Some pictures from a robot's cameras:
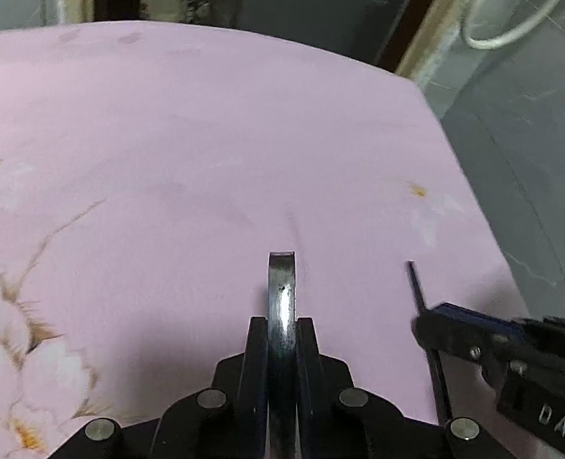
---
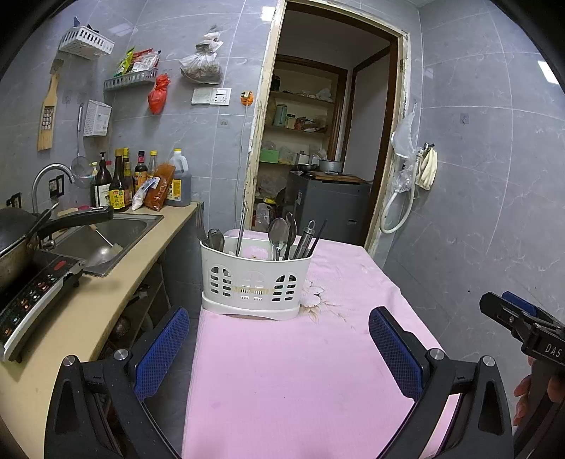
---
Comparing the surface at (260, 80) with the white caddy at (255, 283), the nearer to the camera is the white caddy at (255, 283).
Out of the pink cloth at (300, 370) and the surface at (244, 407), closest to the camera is the surface at (244, 407).
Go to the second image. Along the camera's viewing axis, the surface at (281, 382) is 10.4 in out.
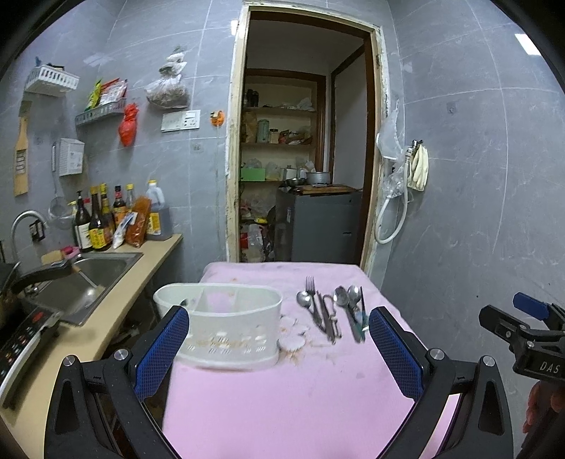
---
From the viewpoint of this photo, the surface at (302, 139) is 79.4 in away.
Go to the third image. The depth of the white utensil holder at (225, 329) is 10.6 in.
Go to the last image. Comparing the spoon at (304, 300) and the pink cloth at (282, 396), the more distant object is the spoon.
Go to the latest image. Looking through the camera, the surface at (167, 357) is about 3.1 in away.
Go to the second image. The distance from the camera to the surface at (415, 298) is 35.2 in.
